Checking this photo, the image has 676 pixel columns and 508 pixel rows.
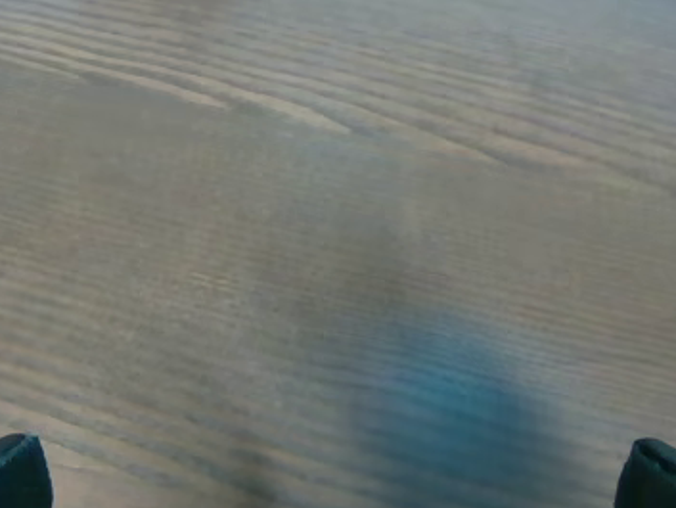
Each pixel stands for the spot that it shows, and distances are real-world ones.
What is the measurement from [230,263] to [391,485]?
0.104 m

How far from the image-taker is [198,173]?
10.90 inches

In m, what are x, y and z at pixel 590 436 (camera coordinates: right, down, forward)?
(0.090, 0.065, 0.222)

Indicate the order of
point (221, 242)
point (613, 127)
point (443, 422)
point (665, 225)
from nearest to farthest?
point (443, 422) < point (221, 242) < point (665, 225) < point (613, 127)

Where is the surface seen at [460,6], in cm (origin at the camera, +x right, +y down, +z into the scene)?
(7.6, -15.3, 38.5)

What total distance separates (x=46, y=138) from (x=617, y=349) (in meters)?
0.260

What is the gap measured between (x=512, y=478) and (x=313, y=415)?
0.070 meters

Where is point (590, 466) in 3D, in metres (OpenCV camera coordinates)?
(0.087, 0.073, 0.215)

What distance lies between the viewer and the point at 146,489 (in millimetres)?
194

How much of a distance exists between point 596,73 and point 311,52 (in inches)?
6.47

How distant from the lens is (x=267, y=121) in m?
0.302

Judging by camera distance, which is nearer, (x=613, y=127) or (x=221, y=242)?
(x=221, y=242)

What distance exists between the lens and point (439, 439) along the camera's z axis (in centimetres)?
21.5

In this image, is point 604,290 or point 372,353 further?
point 604,290

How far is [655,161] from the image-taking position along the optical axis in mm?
317

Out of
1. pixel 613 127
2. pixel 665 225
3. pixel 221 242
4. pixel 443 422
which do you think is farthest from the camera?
pixel 613 127

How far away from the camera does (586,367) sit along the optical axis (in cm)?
23.9

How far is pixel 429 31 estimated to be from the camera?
365 mm

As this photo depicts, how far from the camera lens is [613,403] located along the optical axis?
0.759 ft

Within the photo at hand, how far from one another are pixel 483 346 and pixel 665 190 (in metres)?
0.139

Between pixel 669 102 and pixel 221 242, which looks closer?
pixel 221 242

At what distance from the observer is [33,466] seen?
0.303ft

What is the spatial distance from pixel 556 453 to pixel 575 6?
0.303 metres
